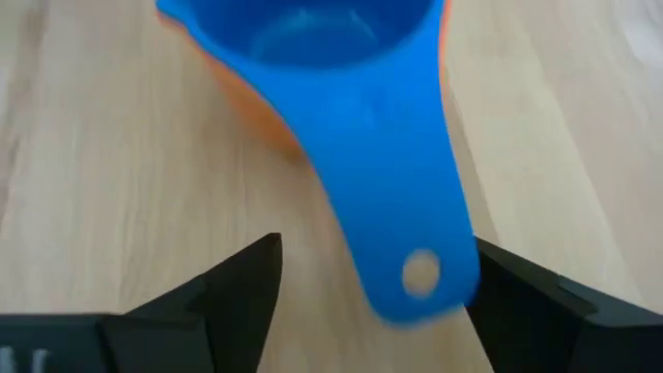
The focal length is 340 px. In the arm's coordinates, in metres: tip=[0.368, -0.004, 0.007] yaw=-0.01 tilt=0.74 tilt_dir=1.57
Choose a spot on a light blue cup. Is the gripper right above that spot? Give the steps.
Light blue cup: pixel (335, 57)
Going straight down, the gripper lands at: (365, 244)
Offset right in the picture ≈ -0.010 m
Offset up in the picture ≈ 0.078 m
Picture right, in the arm's axes = (cos(yaw), sin(yaw)) = (cos(-0.01), sin(-0.01)) = (1.000, -0.010)
Picture up, in the arm's axes = (-sin(yaw), cos(yaw)) = (0.010, 1.000)
Move = offset right × picture right + offset up × picture up = -0.010 × (1.000, -0.010) + 0.078 × (0.010, 1.000) = (-0.009, 0.078) m
Target = tip + move = (0.368, -0.004) + (-0.009, 0.078) = (0.359, 0.074) m
Distance to move = √((-0.009)² + 0.078²) = 0.079 m
Lined up (within 0.02 m)? 0.079 ≥ 0.02, so no
